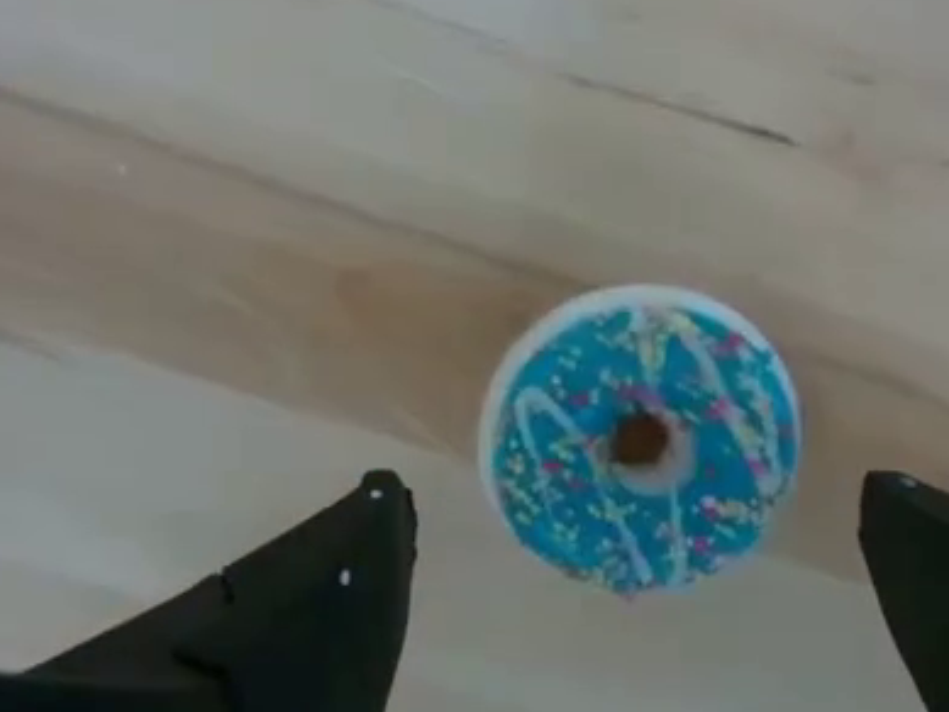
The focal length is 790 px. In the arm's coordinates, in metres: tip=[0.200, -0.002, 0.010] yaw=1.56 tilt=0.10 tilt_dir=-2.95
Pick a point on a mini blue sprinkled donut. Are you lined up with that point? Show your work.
Mini blue sprinkled donut: at (640, 440)
Where the gripper would land: (635, 489)
Offset right in the picture: about 0.001 m
Offset up in the picture: about 0.007 m
Picture right, in the arm's axes = (cos(yaw), sin(yaw)) = (cos(1.56), sin(1.56)) = (0.011, 1.000)
Picture up, in the arm's axes = (-sin(yaw), cos(yaw)) = (-1.000, 0.011)
Move = offset right * picture right + offset up * picture up = 0.001 * (0.011, 1.000) + 0.007 * (-1.000, 0.011) = (-0.007, 0.001) m
New position = tip + move = (0.200, -0.002) + (-0.007, 0.001) = (0.193, -0.001) m
Distance to move = sqrt((-0.007)^2 + 0.001^2) = 0.007 m
Lined up (within 0.02 m)? 0.007 < 0.02, so yes
